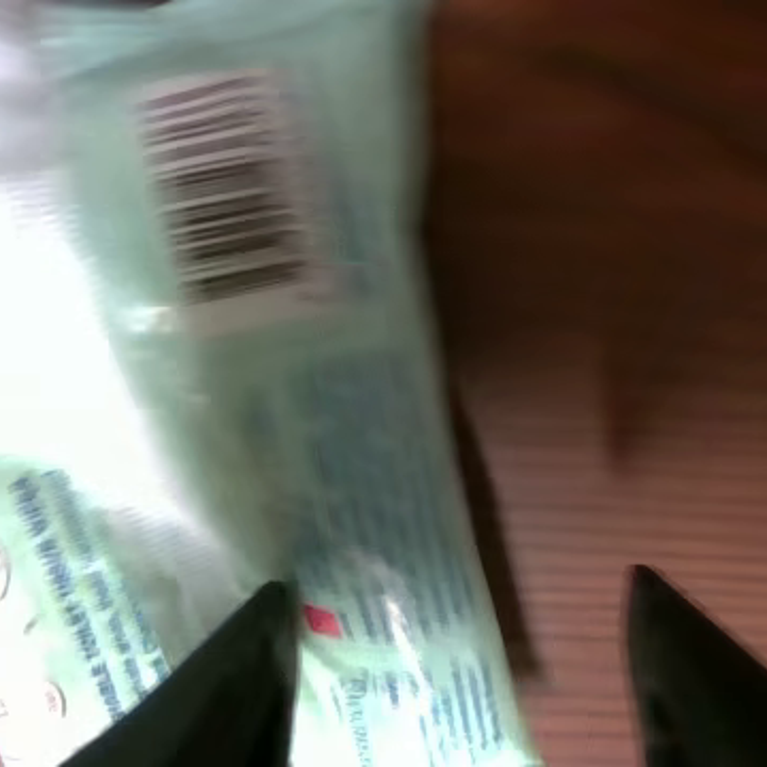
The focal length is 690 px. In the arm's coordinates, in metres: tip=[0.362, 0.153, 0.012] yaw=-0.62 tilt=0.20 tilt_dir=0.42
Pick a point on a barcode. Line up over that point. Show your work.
Barcode: pixel (216, 131)
Spot straight below the gripper: (432, 572)
Error right in the picture ≈ -0.028 m
Error up in the picture ≈ 0.067 m
Picture right, in the arm's axes = (cos(yaw), sin(yaw)) = (cos(-0.62), sin(-0.62)) = (0.814, -0.581)
Picture up, in the arm's axes = (-sin(yaw), cos(yaw)) = (0.581, 0.814)
Move = error right × picture right + error up × picture up = -0.028 × (0.814, -0.581) + 0.067 × (0.581, 0.814) = (0.016, 0.071) m
Target = tip + move = (0.362, 0.153) + (0.016, 0.071) = (0.378, 0.224) m
Length of the move = √(0.016² + 0.071²) = 0.073 m
Lined up already (within 0.02 m)? 0.073 ≥ 0.02, so no
